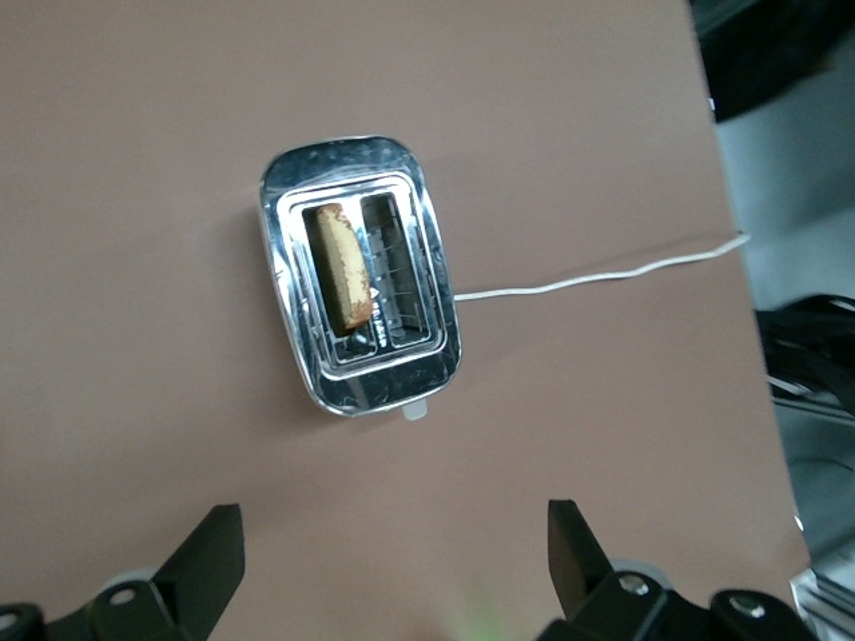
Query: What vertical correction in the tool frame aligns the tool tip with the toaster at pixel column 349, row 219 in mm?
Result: Up by 116 mm
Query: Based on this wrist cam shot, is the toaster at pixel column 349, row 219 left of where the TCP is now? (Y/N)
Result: Y
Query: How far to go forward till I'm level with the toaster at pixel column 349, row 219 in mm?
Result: Approximately 308 mm
